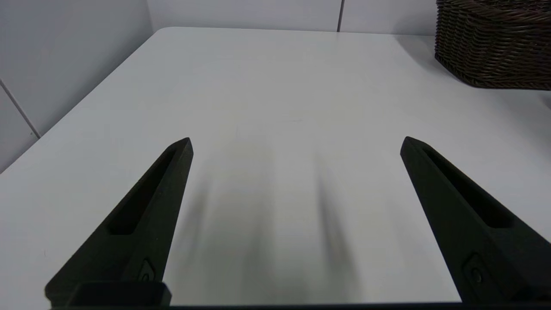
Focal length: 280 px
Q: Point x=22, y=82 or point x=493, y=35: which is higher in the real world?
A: Point x=493, y=35 is higher.
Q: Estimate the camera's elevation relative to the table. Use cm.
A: It's 18.3 cm up.
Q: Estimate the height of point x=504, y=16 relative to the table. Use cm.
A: Its height is 10.0 cm.
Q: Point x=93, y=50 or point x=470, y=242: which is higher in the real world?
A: It's point x=470, y=242.
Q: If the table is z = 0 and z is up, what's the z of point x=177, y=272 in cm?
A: Its height is 0.0 cm.
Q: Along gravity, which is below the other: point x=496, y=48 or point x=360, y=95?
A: It's point x=360, y=95.
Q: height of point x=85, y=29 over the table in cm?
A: Its height is 6.1 cm.
